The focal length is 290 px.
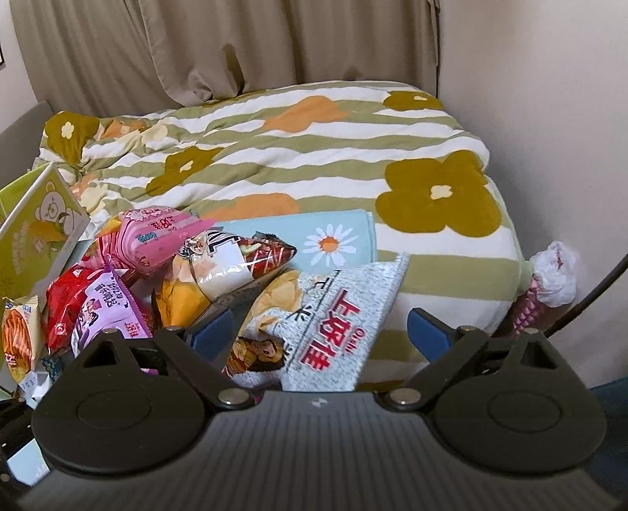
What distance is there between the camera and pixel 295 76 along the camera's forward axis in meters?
1.185

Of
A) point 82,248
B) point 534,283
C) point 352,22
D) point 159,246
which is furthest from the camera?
point 352,22

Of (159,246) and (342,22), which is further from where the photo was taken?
(342,22)

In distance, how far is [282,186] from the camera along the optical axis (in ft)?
2.168

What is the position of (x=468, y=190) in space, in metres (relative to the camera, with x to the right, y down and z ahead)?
(0.310, -0.111, 0.538)

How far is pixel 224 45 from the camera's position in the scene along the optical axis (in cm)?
95.9

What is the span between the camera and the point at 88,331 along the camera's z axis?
0.142 meters

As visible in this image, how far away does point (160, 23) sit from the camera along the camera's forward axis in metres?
0.828

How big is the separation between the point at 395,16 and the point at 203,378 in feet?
4.486

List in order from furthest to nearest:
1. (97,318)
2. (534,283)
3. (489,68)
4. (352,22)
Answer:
(352,22), (489,68), (534,283), (97,318)

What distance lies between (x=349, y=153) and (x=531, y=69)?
54.9 centimetres

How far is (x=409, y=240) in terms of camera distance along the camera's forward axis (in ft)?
1.659

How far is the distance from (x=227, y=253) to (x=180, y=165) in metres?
0.730

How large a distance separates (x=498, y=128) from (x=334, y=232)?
0.779 m

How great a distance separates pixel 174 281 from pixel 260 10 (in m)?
1.227

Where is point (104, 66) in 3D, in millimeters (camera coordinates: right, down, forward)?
(-1087, -909, 978)

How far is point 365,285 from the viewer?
0.158 meters

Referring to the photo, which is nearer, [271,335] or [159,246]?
[271,335]

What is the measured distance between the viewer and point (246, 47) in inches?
39.21

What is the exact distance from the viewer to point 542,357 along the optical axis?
65 mm

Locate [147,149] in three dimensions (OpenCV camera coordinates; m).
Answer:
(-0.616, -0.341, 0.889)

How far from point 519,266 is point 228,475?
1.891ft

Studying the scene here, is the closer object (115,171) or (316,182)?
(316,182)
